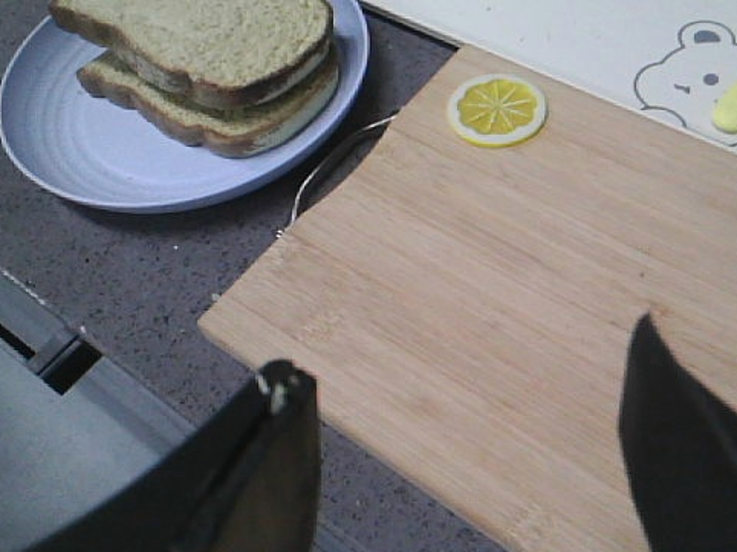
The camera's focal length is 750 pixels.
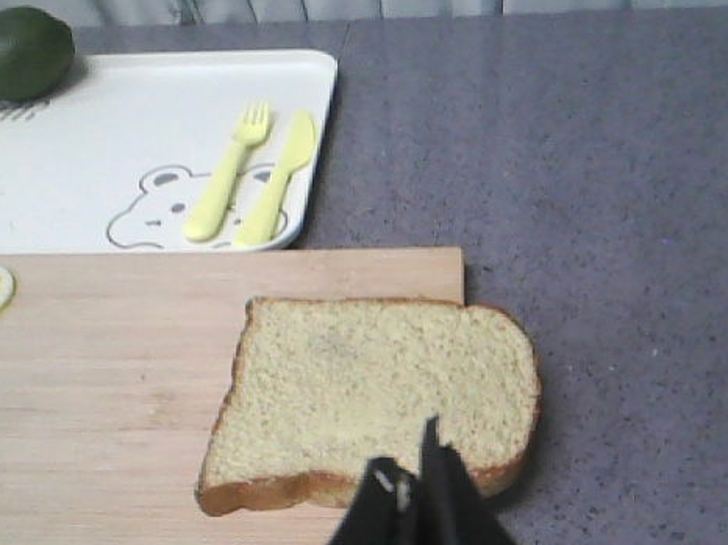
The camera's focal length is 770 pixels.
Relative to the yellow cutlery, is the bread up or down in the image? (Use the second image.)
down
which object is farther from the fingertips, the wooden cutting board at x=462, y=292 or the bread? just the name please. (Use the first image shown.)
bread
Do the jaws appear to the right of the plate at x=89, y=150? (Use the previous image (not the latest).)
yes
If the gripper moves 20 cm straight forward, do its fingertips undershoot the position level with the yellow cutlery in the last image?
yes
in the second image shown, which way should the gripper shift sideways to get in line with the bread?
left
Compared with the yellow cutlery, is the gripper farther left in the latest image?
no
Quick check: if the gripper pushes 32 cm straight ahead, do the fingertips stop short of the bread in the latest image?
no
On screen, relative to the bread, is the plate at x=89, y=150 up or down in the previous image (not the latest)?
down
